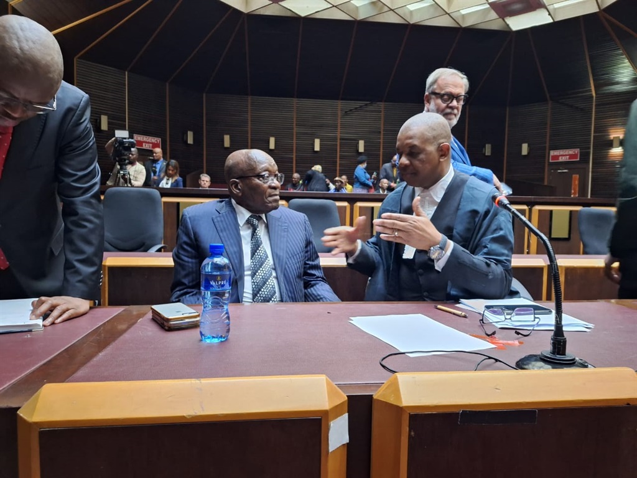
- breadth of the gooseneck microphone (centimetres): 14
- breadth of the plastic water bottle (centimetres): 6
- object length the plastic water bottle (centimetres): 23
